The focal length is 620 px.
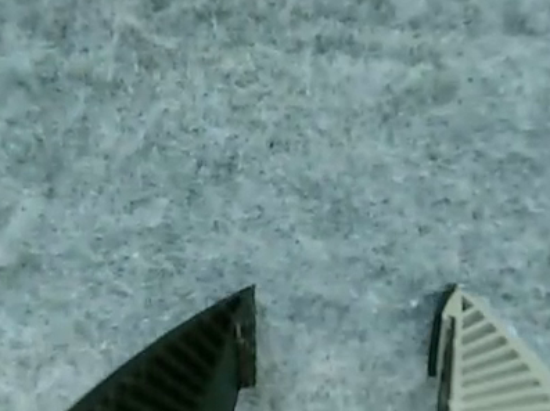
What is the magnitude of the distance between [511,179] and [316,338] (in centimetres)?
4.7

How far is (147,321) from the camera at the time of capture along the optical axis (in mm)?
125

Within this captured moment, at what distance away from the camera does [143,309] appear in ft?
0.409

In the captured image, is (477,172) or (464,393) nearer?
(464,393)

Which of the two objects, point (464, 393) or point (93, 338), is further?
point (93, 338)

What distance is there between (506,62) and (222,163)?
54 mm

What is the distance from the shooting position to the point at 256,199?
0.118 m

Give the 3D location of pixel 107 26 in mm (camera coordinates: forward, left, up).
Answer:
(116, 31, 33)

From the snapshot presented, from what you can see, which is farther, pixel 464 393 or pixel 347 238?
pixel 347 238

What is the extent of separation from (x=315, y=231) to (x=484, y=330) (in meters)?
0.034

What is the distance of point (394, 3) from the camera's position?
110 millimetres

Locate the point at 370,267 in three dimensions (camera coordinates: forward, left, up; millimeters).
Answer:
(118, -18, -12)

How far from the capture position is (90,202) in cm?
12.2

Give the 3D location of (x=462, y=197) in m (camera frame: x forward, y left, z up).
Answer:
(0.114, -0.034, 0.002)

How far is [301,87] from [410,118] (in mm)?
20

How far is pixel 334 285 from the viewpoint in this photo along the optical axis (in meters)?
0.119

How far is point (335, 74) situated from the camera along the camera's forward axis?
0.113 m

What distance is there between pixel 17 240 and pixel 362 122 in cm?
7.2

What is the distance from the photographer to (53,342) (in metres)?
0.128

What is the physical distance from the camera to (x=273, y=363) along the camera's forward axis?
0.406 feet

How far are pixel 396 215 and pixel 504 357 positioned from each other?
0.031 m
